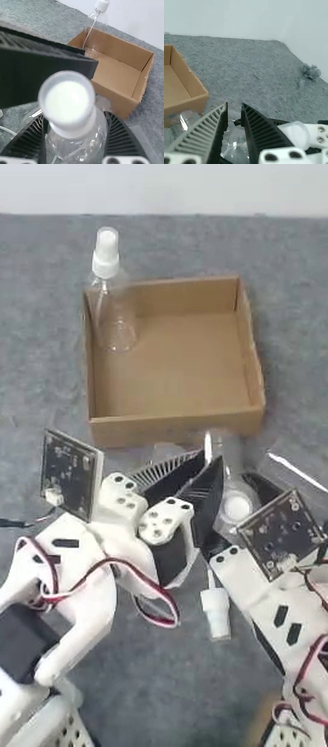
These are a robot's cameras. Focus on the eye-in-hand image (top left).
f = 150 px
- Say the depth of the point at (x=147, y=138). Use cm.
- Around 26.6 cm
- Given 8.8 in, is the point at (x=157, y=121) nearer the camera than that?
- No
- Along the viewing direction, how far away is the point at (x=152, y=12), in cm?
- Around 42.8 cm
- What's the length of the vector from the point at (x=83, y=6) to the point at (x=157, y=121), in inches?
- Around 15.6 in
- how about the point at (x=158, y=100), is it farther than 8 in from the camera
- Yes
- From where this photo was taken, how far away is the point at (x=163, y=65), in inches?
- Around 15.7 in
